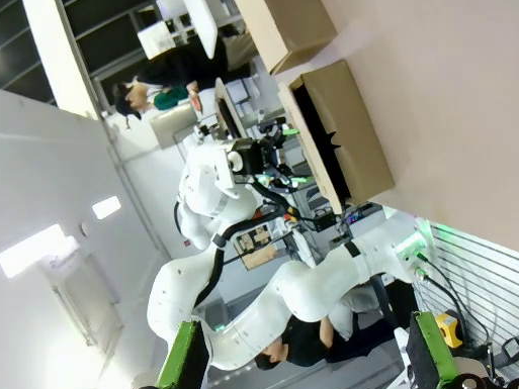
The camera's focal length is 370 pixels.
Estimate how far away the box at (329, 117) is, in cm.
62.8
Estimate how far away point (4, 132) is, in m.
2.578
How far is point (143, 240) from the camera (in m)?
5.125
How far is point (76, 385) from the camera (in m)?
2.130
